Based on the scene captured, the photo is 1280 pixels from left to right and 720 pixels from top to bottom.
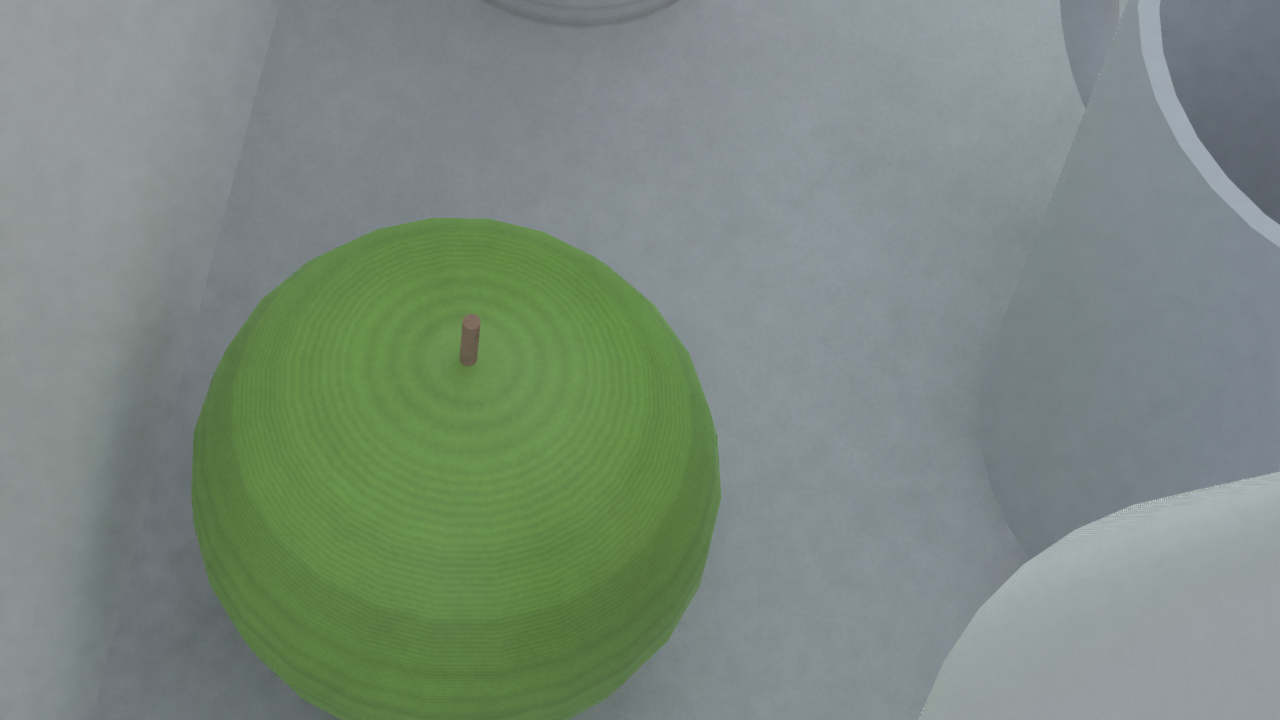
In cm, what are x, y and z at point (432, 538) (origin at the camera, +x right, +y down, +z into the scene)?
(-2.9, 2.5, 41.3)

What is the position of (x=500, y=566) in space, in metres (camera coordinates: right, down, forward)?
(-0.019, 0.029, 0.414)

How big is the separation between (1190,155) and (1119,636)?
162mm

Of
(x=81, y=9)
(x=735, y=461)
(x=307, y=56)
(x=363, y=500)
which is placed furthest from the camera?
(x=307, y=56)

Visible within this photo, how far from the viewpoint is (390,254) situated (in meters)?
0.434

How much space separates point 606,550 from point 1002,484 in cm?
10.0

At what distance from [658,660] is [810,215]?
0.299 feet

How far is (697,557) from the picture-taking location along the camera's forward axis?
0.439 m

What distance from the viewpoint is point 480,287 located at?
42.7 cm

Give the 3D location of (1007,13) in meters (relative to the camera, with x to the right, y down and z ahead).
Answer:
(0.068, -0.064, 0.552)

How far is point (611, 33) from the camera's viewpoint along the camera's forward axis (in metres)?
0.541

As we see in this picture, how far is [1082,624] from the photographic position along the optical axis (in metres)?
0.257

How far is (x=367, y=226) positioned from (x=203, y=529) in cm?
9.4

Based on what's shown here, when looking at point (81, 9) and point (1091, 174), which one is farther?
point (1091, 174)

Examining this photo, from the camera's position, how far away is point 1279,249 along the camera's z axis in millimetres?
394

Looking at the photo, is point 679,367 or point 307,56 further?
point 307,56

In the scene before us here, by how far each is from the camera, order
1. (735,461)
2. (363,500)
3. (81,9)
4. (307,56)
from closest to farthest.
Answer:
(81,9), (363,500), (735,461), (307,56)

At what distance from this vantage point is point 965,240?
1.726ft

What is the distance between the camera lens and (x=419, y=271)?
42.9 cm

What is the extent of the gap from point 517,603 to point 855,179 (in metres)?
0.143

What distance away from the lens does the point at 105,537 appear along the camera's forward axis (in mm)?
448

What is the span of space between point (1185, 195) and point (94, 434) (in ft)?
0.511
